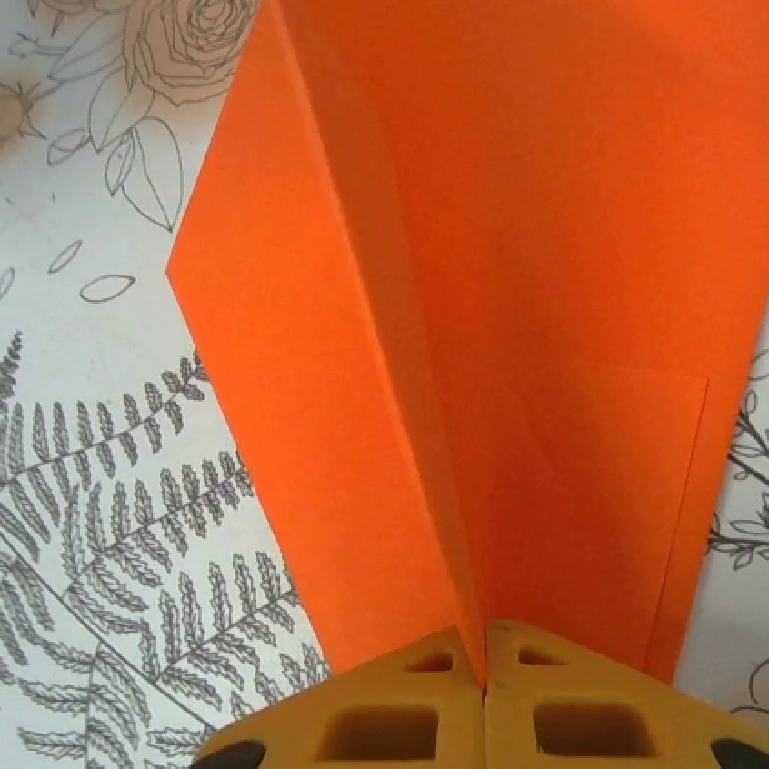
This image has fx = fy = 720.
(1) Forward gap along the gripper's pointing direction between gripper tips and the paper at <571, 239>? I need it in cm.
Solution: approximately 3.0 cm
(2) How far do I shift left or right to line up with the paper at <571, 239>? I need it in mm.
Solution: right by 12 mm
